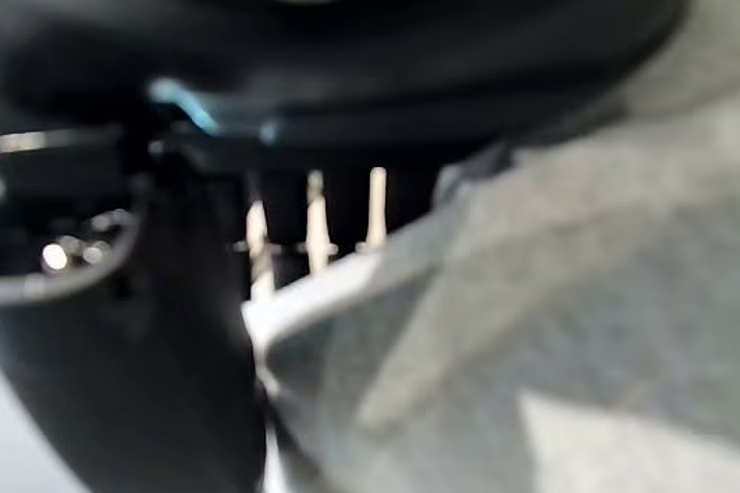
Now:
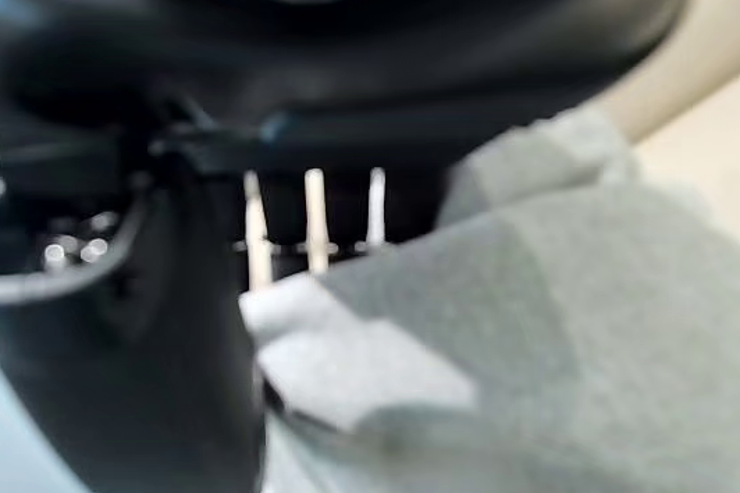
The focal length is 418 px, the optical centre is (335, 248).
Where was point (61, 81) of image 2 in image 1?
on the gripper
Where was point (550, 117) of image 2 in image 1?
on the gripper
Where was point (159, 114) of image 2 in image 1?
on the gripper
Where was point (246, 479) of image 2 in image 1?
on the gripper
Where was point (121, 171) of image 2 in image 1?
on the gripper
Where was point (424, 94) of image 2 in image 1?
on the gripper
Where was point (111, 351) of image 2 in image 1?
on the gripper
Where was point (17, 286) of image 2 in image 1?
on the gripper
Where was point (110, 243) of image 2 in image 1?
on the gripper
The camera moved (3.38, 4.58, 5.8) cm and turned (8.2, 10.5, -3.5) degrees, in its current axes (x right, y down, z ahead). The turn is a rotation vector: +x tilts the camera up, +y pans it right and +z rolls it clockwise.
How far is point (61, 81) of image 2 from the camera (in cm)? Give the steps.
Match in image 1: it moves with the camera, so can't triangulate
Estimated depth ≈ 5.4 cm
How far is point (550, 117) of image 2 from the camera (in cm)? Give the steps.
Match in image 1: it moves with the camera, so can't triangulate
Estimated depth ≈ 6.5 cm
